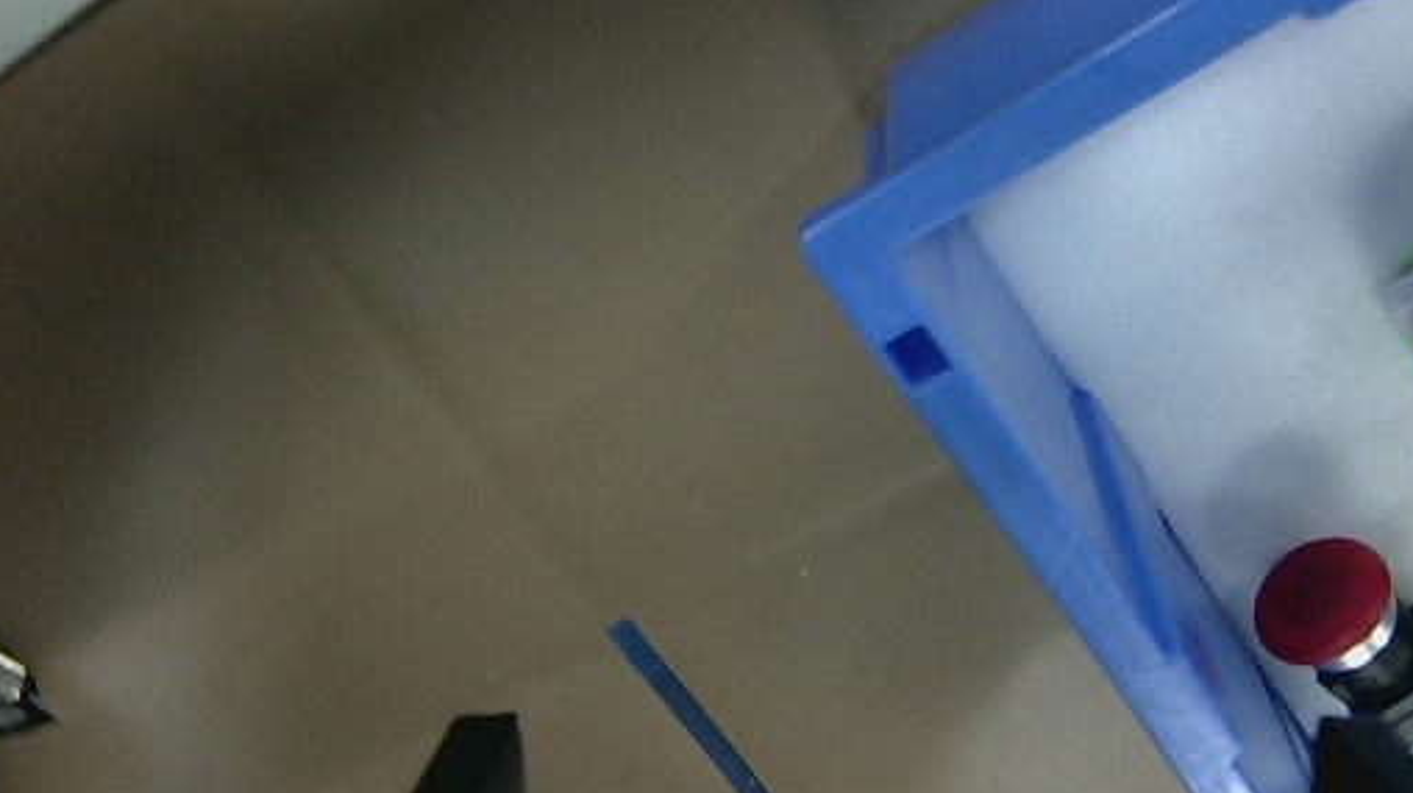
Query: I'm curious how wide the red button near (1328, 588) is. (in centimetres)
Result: 3.8 centimetres
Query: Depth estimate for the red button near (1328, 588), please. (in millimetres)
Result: 350 millimetres
